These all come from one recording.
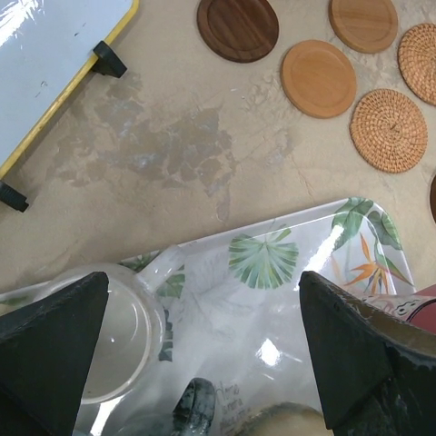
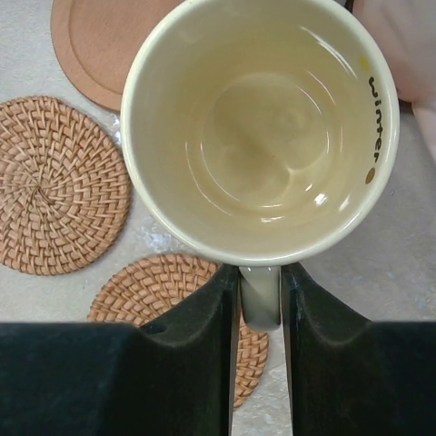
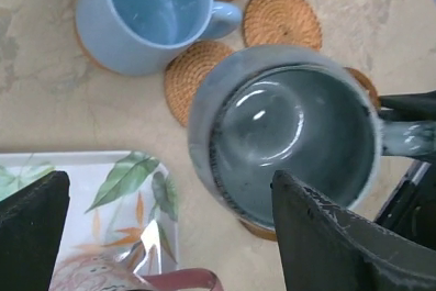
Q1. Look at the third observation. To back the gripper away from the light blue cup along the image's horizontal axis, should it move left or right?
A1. Right.

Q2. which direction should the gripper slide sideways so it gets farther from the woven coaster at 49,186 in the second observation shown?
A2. Right.

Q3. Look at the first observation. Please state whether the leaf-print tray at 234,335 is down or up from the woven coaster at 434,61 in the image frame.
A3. Down.

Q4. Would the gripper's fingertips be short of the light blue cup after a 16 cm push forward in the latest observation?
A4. Yes.

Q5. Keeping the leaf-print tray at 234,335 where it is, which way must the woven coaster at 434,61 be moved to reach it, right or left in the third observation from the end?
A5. Left.

